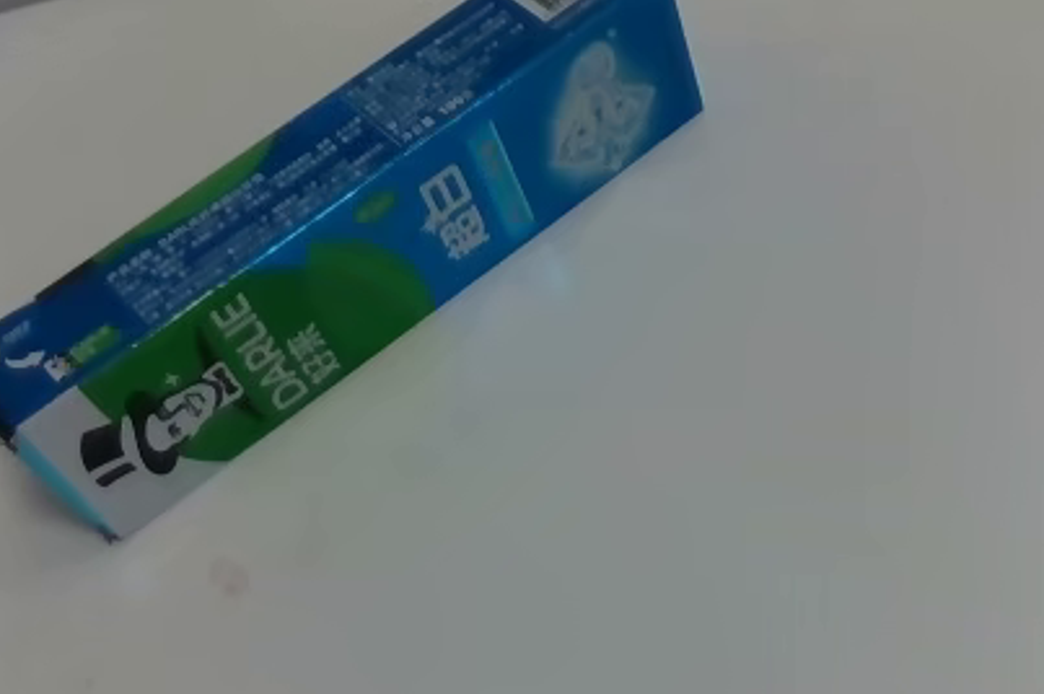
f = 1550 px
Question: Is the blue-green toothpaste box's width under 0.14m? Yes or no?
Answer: yes

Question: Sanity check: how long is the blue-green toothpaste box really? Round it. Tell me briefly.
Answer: Roughly 0.25m at its longest.

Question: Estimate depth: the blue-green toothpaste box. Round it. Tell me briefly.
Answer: Somewhere near 0.47m.

